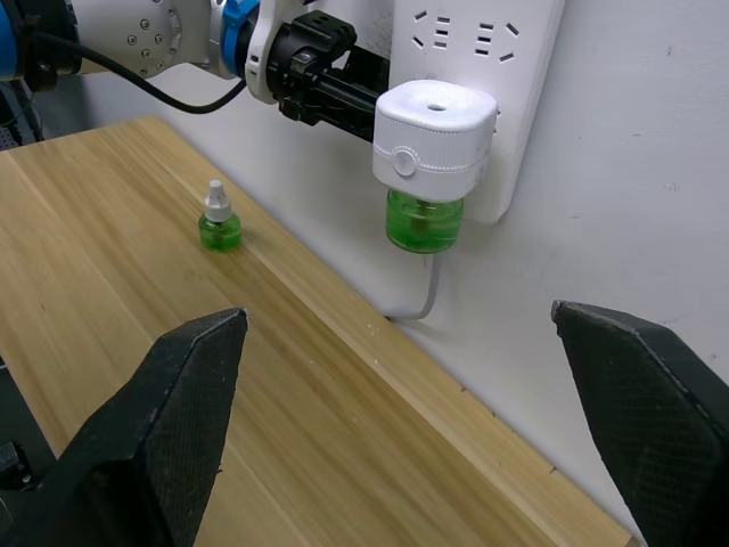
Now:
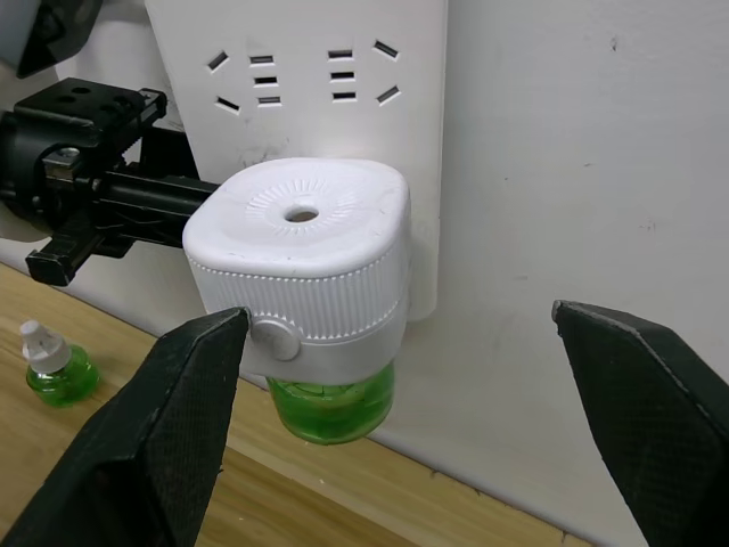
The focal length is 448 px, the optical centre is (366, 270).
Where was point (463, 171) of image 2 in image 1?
[548, 126]
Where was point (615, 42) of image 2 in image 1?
[670, 50]
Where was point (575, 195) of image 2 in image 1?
[625, 158]
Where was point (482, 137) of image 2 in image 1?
[568, 102]
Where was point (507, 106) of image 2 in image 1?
[590, 82]
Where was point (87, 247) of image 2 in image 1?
[299, 107]
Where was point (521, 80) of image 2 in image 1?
[603, 65]
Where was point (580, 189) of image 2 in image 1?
[629, 154]
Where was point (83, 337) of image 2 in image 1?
[236, 213]
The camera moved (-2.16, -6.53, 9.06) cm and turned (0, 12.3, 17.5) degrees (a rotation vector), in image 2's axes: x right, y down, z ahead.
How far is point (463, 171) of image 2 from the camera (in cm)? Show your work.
Match in image 1: (548, 126)
Lens distortion: small
Corrected for the turn = (548, 126) rotated by (0, -12.3, -17.5) degrees = (397, 102)
Shift in y = 102 − 171 = -69 px
Pixels from centre = 102 − 270 = -168 px
Depth = (focal length × move down − pixels from centre × move ahead) ÷ shift = (448 × (-6.53) − (-168) × 9.06) ÷ (-69) = (-2925.44 − (-1522.08)) ÷ (-69) = -1403.36 ÷ (-69) = 20.3 cm
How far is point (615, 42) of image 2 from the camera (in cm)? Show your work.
Match in image 1: (670, 50)
Lens distortion: small
Corrected for the turn = (670, 50) rotated by (0, -12.3, -17.5) degrees = (478, 11)
Shift in x = 478 − 615 = -137 px
Pixels from centre = 478 − 366 = 112 px
Depth = (focal length × move right − pixels from centre × move ahead) ÷ shift = (448 × (-2.16) − 112 × 9.06) ÷ (-137) = (-967.68 − 1014.72) ÷ (-137) = -1982.4 ÷ (-137) = 14.5 cm
